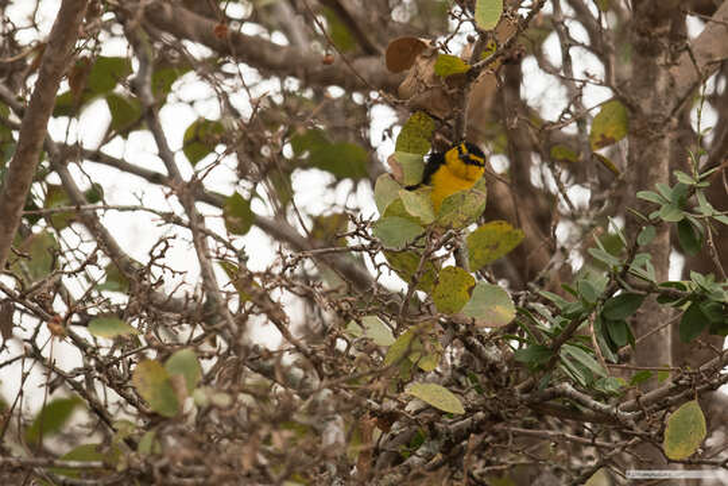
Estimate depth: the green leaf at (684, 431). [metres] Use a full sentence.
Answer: Relative to the camera, the green leaf at (684, 431) sits at a depth of 1.019 meters.
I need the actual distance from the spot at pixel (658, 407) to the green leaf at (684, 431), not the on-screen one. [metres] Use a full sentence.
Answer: A string stretched from the spot at pixel (658, 407) to the green leaf at (684, 431) would measure 0.041 meters.
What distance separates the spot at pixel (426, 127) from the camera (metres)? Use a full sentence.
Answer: The spot at pixel (426, 127) lies at roughly 1.220 meters from the camera.
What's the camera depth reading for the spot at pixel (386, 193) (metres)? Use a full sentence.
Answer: The spot at pixel (386, 193) is at a depth of 1.137 meters.
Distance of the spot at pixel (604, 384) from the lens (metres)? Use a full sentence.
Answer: In this image, the depth of the spot at pixel (604, 384) is roughly 1.062 meters.
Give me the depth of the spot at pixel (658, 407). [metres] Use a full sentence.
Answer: From the lens, the spot at pixel (658, 407) is about 1.056 meters away.
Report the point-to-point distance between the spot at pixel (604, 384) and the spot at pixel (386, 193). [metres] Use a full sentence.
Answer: distance from the spot at pixel (604, 384) to the spot at pixel (386, 193) is roughly 0.223 meters
